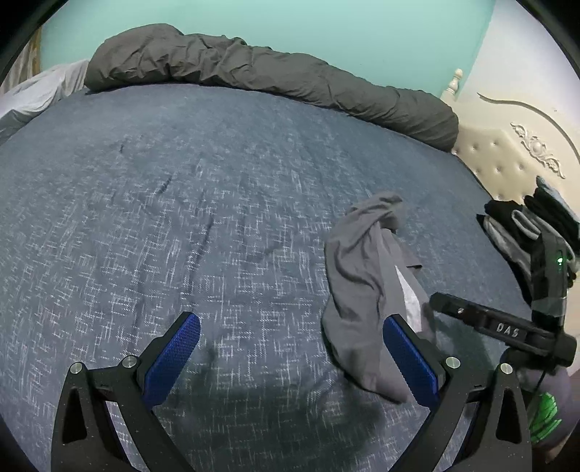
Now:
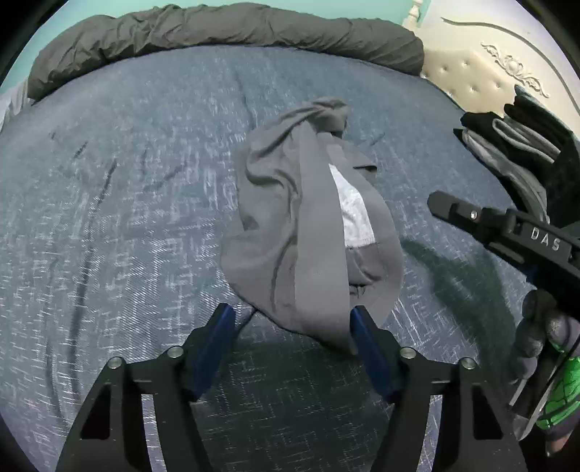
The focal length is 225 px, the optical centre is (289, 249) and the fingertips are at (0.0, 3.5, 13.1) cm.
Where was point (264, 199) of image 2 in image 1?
[357, 295]
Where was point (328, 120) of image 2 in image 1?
[392, 220]
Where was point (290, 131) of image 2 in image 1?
[368, 231]
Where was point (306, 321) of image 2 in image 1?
[380, 384]
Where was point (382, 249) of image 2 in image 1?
[423, 336]
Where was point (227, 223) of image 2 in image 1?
[322, 305]
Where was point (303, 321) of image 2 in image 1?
[378, 384]
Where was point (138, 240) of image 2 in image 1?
[245, 307]
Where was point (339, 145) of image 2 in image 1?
[398, 244]
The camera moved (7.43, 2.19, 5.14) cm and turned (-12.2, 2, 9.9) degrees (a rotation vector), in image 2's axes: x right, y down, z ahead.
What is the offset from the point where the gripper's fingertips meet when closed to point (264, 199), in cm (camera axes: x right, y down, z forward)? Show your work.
Match in image 1: (357, 295)
Lens distortion: small
Without the rotation = (357, 295) rotated by (12.2, -2, -9.9) degrees = (350, 235)
Shift in x = 350 - 264 = 86 px
Pixels from centre = 350 - 289 = 61 px
Depth = (focal length * move right - pixels from centre * move ahead) / shift = (225 * 7.43 - 61 * 5.14) / 86 = (1671.75 - 313.54) / 86 = 1358.21 / 86 = 15.8 cm
Right of the camera = (x - centre x) * depth / focal length = (264 - 289) * 15.8 / 225 = -1.8 cm
Down from the camera = (y - centre y) * depth / focal length = (199 - 249) * 15.8 / 225 = -3.5 cm
From the fingertips = (right, down, depth) - fingertips = (-1.8, -3.5, 15.8) - (0.0, 3.5, 13.1) = (-1.8, -7.0, 2.7) cm
Between the fingers? no
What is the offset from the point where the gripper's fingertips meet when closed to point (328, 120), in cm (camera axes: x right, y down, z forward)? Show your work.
Match in image 1: (392, 220)
Lens distortion: too large to triangulate
Depth by eye ~ 22.7 cm
Right of the camera ~ 4.6 cm
Down from the camera ~ -14.9 cm
From the fingertips = (right, down, depth) - fingertips = (4.6, -14.9, 22.7) - (0.0, 3.5, 13.1) = (4.6, -18.4, 9.6) cm
Between the fingers? no
